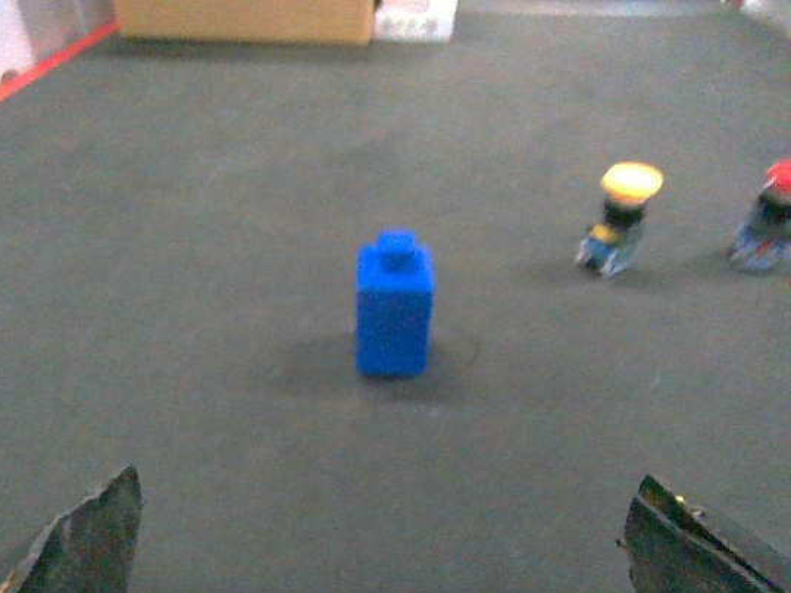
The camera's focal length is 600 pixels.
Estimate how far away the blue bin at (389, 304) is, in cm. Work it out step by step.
Actual span: about 4.4 cm
Edge pixels: (356, 304), (431, 304)
Apparent span = 431 - 356 = 75 px
Depth = focal length * actual span / apparent span = 600 * 4.4 / 75 = 35.2 cm
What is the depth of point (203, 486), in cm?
33.0
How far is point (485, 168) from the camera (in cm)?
63.7
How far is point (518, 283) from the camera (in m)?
0.47
